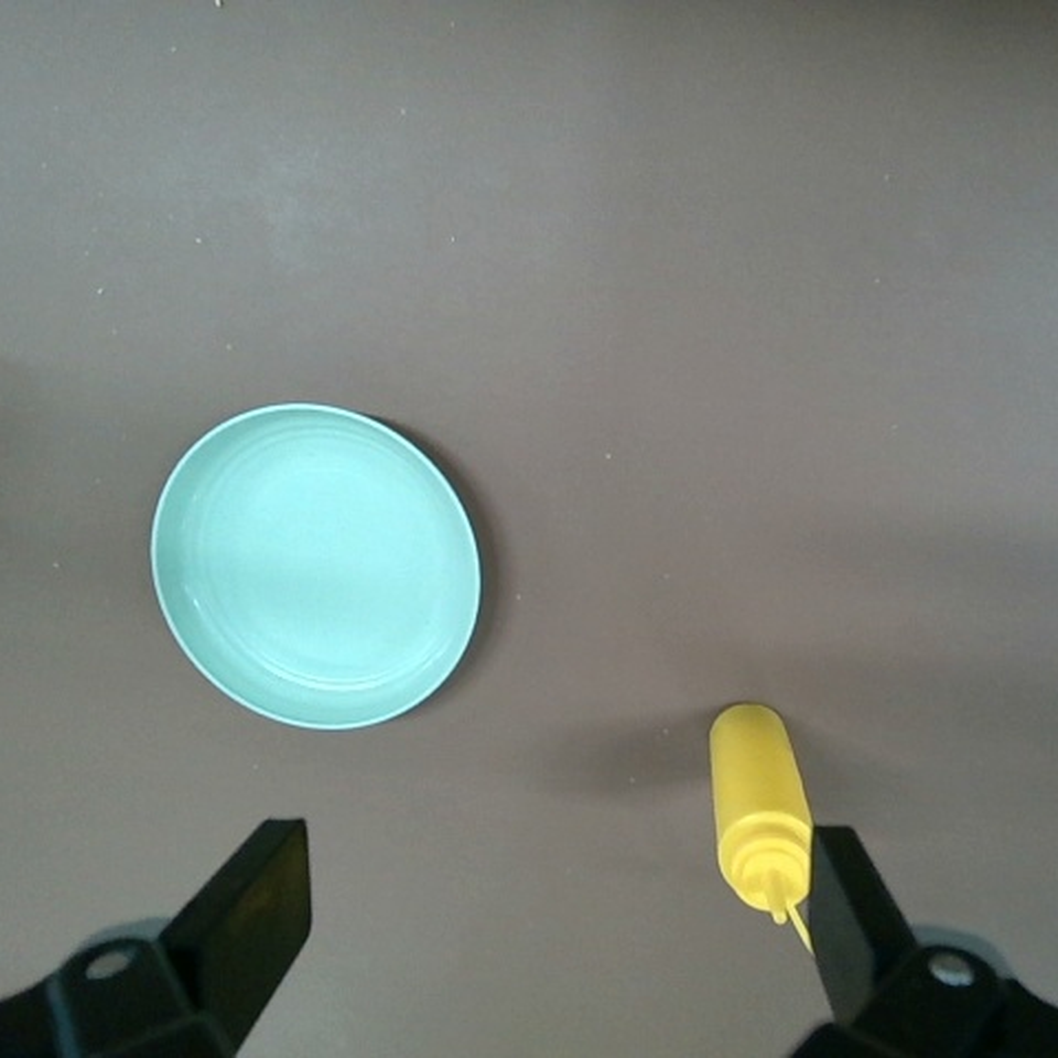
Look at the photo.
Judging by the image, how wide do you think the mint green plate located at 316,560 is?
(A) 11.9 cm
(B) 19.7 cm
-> B
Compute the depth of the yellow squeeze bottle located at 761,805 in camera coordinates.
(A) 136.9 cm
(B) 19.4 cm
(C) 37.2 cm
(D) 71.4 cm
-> C
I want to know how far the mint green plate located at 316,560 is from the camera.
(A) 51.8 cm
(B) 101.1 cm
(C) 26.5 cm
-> A
